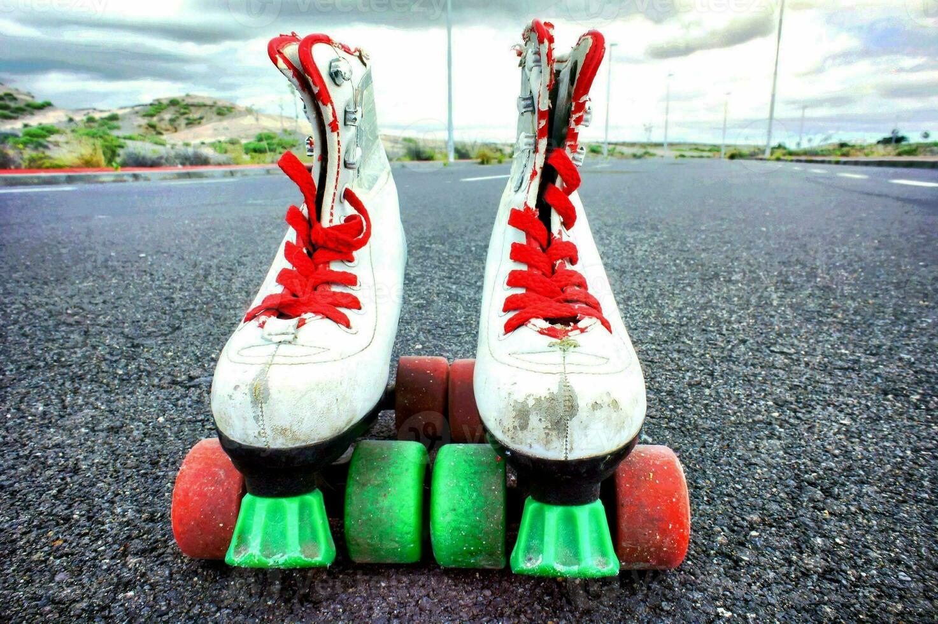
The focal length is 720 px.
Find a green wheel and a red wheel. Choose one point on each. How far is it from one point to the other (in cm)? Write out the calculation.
Green wheel: pixel (468, 507), depth ≈ 34.5 cm
Red wheel: pixel (651, 509), depth ≈ 33.9 cm
Difference in the image plane ≈ 8.6 cm
Depth difference = 34.5 - 33.9 = 0.6 cm
Total distance = √(difference in the image plane² + depth difference²) = √(8.6² + 0.6²) = 8.6 cm
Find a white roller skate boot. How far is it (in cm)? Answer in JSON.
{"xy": [556, 328], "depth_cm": 35.3}
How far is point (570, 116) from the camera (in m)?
0.422
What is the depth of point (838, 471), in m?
0.419
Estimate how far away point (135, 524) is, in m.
0.379
